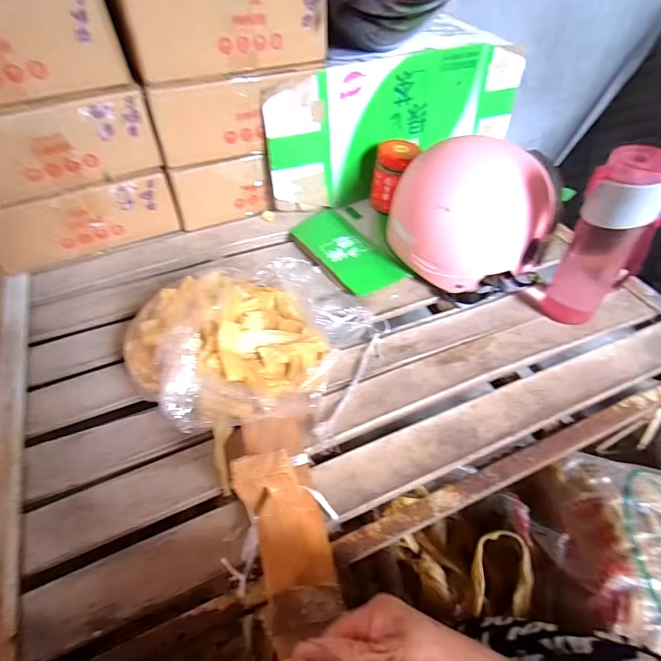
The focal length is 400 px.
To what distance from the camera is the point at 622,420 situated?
482mm

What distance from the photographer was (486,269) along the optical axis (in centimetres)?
56.2

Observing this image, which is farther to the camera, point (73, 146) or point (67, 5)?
point (73, 146)

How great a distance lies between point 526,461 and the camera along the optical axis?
43.8 centimetres

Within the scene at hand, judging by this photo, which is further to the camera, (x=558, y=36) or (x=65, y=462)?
(x=558, y=36)

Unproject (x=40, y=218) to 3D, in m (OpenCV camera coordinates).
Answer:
(-0.415, -0.161, 0.572)

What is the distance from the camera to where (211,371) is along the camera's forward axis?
433 mm

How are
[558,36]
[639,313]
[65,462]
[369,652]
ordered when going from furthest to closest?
[558,36]
[639,313]
[65,462]
[369,652]

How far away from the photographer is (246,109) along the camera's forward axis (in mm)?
584

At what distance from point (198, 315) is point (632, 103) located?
1.481 m

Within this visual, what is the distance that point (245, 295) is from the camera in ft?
1.669

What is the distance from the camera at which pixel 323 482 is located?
0.407 meters

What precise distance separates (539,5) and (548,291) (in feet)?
3.077

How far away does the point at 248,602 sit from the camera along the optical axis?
349mm

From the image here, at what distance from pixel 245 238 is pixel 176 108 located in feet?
0.676

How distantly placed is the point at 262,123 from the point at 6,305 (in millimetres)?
455

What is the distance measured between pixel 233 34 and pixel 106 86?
0.178m

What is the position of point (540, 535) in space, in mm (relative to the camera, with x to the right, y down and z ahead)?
(280, 273, 533)

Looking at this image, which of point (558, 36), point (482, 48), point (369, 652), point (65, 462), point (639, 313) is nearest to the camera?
point (369, 652)

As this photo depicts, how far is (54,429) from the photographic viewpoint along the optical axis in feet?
1.484

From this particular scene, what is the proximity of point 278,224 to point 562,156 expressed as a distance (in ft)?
4.097

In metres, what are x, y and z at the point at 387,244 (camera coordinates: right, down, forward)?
(0.092, -0.139, 0.642)

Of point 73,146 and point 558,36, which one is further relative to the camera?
point 558,36
